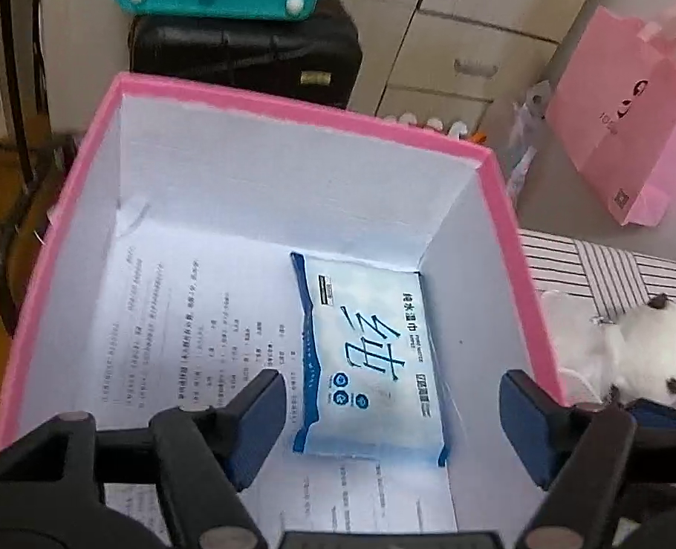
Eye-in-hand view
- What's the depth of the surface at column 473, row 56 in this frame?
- Approximately 42.3 inches.
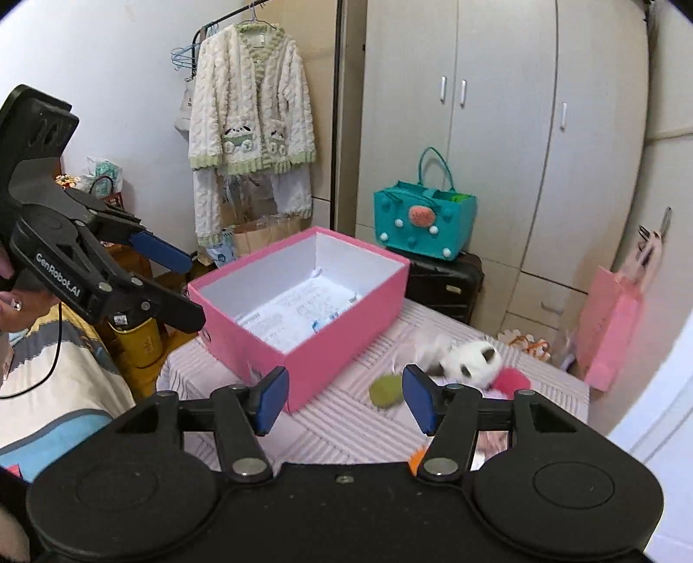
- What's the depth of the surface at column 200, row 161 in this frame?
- Approximately 41.7 inches.
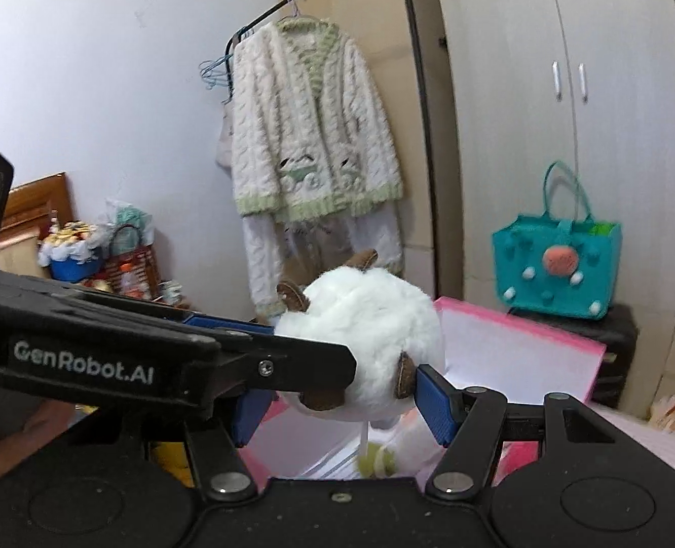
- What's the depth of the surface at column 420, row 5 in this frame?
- Approximately 40.7 inches.
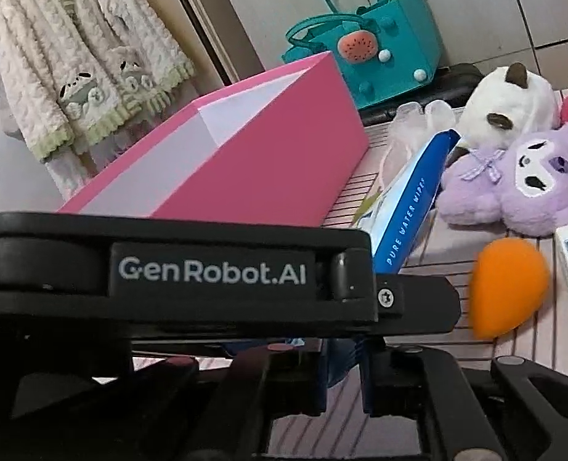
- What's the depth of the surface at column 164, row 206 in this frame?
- Approximately 10.0 inches.
